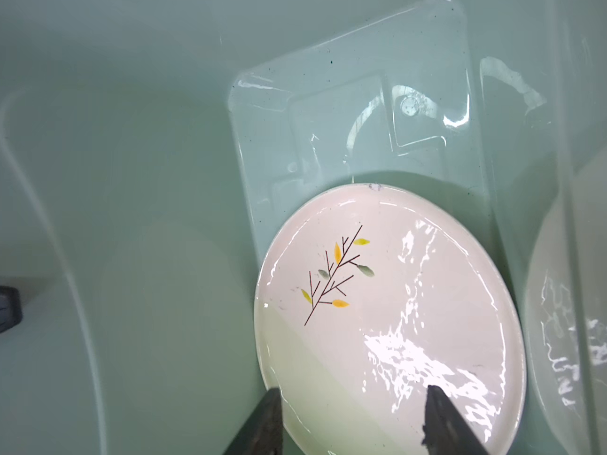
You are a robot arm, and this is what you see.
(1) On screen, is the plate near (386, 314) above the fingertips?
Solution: Yes.
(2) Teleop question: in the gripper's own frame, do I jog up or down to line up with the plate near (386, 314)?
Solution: Down.
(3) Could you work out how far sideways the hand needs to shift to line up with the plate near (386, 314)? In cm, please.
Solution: Right 2.7 cm.
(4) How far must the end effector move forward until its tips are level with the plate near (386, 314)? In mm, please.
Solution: 121 mm.
